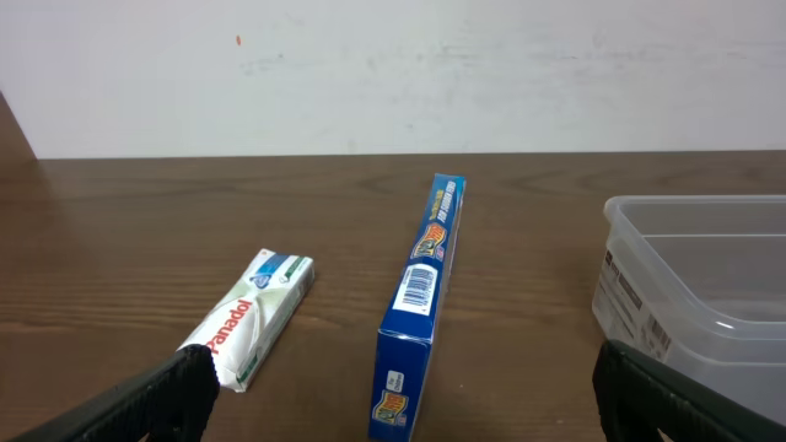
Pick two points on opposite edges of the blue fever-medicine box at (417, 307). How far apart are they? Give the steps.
Actual size ~ 2.4 cm
Edges: (390, 301), (438, 312)
Size in pixels = sqrt((438 - 390)**2 + (312 - 301)**2) = 49 px
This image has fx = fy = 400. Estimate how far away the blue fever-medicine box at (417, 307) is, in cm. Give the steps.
Depth = focal length * actual size / size in pixels = 400 * 2.4 / 49 = 19.6 cm
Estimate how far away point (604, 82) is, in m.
0.549
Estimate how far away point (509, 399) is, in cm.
26.5
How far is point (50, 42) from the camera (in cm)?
51.0
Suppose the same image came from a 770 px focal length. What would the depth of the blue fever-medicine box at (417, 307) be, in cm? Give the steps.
Depth = focal length * actual size / size in pixels = 770 * 2.4 / 49 = 37.7 cm
